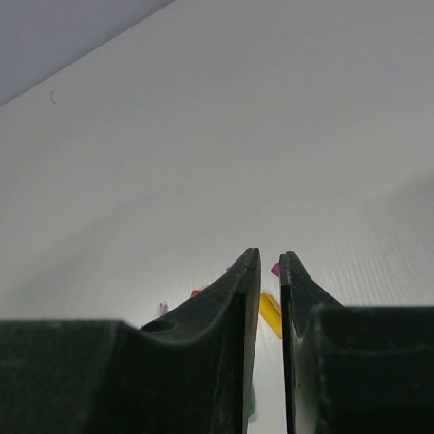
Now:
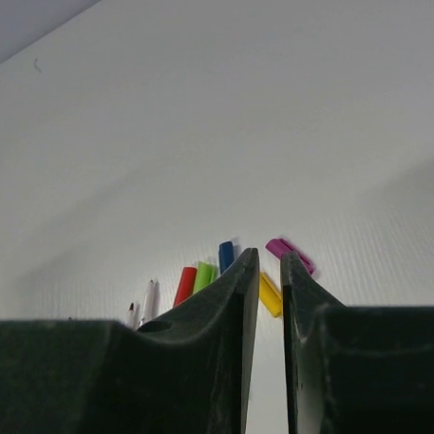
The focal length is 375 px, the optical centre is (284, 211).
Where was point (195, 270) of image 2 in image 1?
hidden
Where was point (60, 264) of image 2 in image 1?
[70, 287]
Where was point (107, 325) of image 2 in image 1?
on the gripper
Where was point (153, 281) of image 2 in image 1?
[162, 304]
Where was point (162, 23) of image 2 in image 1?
[172, 58]
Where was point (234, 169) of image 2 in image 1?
[239, 195]
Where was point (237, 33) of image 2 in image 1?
[243, 68]
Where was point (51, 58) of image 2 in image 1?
[66, 90]
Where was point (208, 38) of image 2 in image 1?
[215, 72]
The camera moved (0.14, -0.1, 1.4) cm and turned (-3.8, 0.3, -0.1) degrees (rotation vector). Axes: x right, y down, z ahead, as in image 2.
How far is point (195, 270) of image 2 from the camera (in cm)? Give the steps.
Same point in image 1: hidden, so can't triangulate
Depth by eye ≈ 31.6 cm
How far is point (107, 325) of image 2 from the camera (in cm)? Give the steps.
Same point in image 1: it moves with the camera, so can't triangulate
Depth by eye ≈ 3.6 cm
